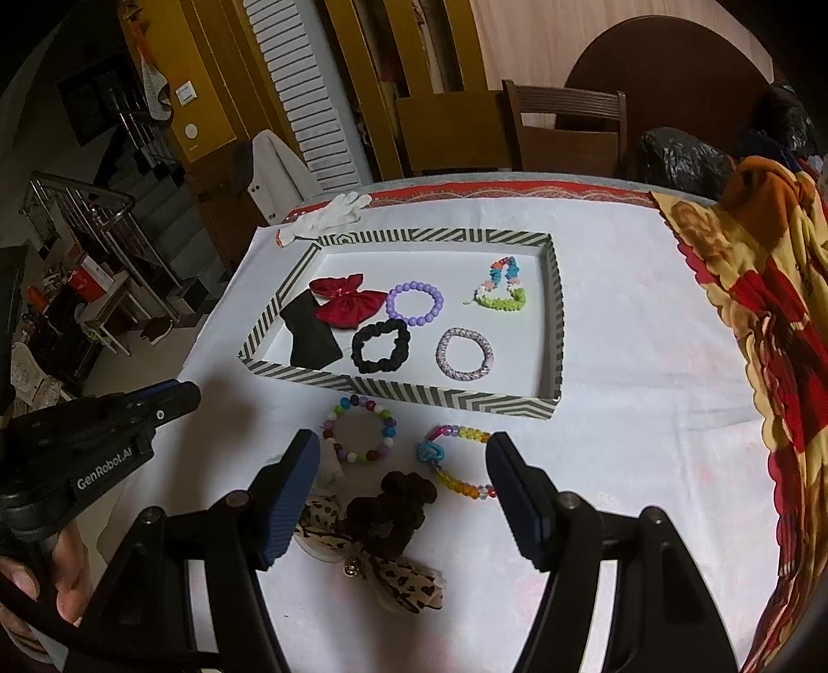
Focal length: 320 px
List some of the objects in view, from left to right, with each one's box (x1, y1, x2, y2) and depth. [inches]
1. striped box tray: [238, 228, 564, 419]; 16.9 in
2. white glove: [275, 192, 372, 247]; 21.4 in
3. leopard print bow scrunchie: [294, 495, 445, 614]; 6.7 in
4. red bow hair clip: [309, 274, 387, 329]; 13.7 in
5. colorful beaded bracelet: [322, 394, 397, 463]; 10.6 in
6. black scrunchie: [337, 471, 437, 559]; 8.4 in
7. black scrunchie: [351, 319, 410, 374]; 12.0 in
8. colorful beaded bracelet: [416, 425, 497, 500]; 9.8 in
9. colorful beaded bracelet: [436, 327, 494, 382]; 11.0 in
10. colorful beaded bracelet: [475, 256, 526, 311]; 12.5 in
11. wooden chair: [502, 80, 627, 177]; 26.5 in

